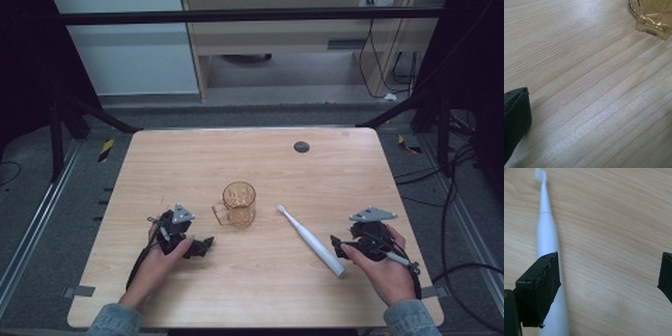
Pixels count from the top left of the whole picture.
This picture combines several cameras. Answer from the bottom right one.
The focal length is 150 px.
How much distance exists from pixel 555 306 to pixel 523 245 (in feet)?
0.283

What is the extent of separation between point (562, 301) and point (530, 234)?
0.095 metres

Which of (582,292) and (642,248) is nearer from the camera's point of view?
(582,292)

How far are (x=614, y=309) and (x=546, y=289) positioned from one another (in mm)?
95

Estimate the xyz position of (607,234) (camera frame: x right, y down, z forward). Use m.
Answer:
(0.024, -0.021, 0.189)

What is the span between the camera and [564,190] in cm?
22.2

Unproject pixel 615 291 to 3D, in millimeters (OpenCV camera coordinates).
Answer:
(29, 42, 159)

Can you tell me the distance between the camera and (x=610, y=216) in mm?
201

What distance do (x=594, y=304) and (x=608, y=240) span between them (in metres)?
0.077

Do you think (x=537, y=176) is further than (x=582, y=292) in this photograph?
Yes

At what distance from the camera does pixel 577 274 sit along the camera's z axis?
0.168 metres

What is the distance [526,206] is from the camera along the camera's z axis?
20.8 centimetres

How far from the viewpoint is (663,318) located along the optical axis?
0.147 m

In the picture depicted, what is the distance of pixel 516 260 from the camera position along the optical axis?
0.572 feet

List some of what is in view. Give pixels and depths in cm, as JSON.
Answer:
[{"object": "toothbrush", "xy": [544, 227], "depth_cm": 17.0}]

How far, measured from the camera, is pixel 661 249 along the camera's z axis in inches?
7.10

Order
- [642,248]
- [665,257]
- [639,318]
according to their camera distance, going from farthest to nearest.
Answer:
1. [642,248]
2. [639,318]
3. [665,257]

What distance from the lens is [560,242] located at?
185 mm
